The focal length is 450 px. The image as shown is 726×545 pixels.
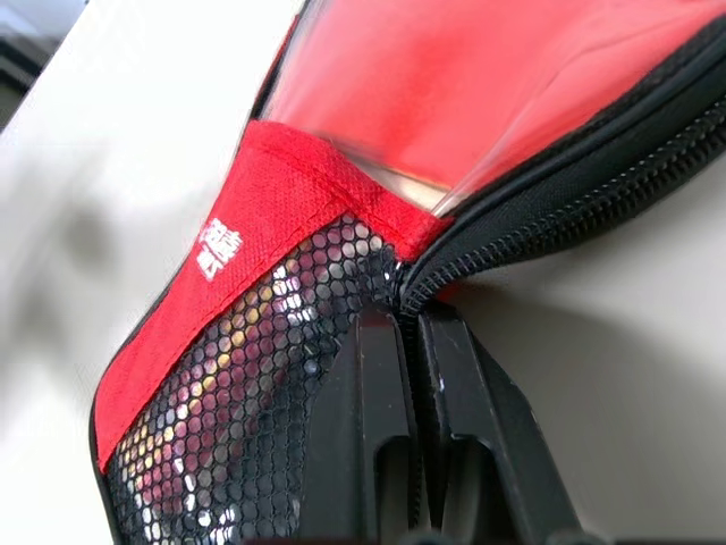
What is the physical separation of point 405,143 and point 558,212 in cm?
5.3

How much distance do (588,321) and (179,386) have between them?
10.3 centimetres

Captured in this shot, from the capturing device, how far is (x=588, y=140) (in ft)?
0.232

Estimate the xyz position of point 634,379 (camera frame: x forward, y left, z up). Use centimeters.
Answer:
(8.0, -5.1, -2.0)

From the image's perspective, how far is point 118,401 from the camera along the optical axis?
0.468ft

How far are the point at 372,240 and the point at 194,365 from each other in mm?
62

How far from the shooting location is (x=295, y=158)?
11.6 centimetres

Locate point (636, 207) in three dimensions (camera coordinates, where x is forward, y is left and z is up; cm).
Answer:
(7.3, -4.6, 1.0)

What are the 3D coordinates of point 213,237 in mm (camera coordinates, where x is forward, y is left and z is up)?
(129, 41, 9)

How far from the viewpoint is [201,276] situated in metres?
0.129

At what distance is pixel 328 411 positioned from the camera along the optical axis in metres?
0.064

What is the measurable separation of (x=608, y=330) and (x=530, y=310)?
0.050ft

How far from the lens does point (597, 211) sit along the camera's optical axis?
0.236ft

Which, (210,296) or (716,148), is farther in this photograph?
(210,296)

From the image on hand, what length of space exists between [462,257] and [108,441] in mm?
128

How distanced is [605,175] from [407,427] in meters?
0.049

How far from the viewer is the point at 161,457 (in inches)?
4.71

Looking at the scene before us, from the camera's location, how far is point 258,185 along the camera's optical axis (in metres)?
0.121

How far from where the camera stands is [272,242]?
11.2 centimetres

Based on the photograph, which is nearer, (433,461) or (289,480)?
(433,461)

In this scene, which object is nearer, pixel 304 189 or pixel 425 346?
pixel 425 346
